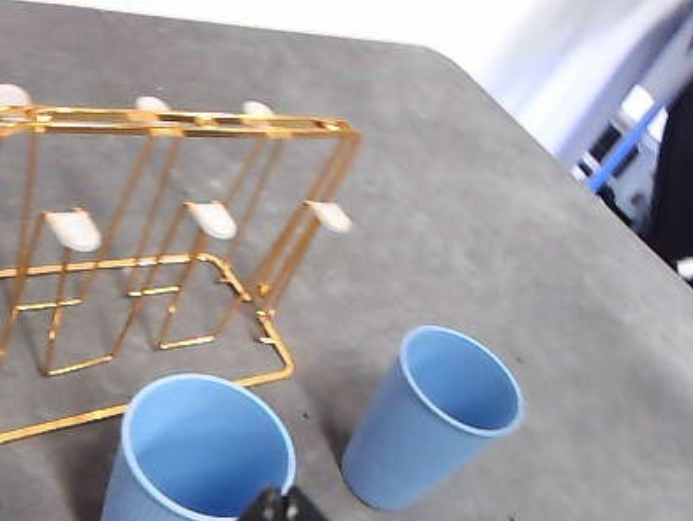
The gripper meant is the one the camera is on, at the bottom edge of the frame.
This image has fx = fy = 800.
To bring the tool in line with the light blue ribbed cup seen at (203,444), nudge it left.
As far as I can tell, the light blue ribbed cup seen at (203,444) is 0.415 m from the camera.
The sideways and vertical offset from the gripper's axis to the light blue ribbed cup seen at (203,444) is 0.040 m left and 0.118 m down.
